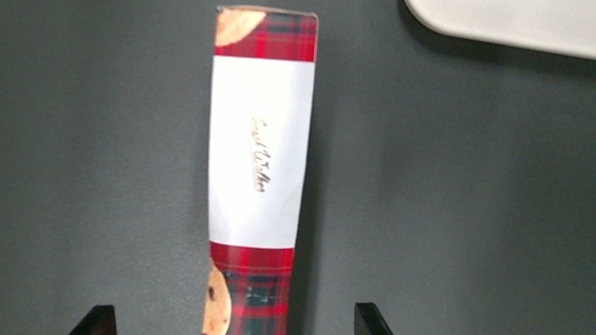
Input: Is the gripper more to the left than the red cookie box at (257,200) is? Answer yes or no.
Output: yes
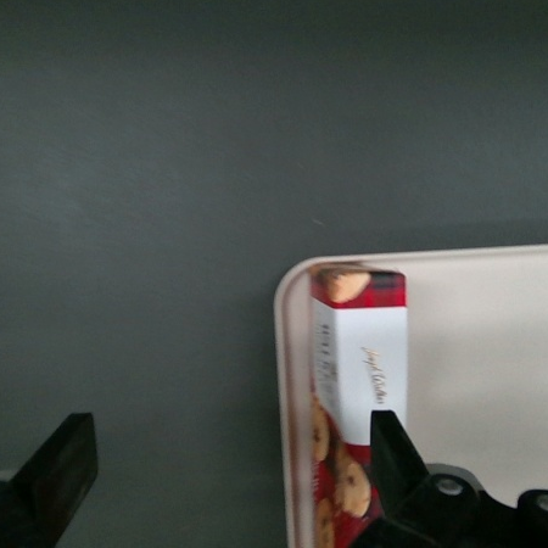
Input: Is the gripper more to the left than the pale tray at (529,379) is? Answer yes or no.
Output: yes
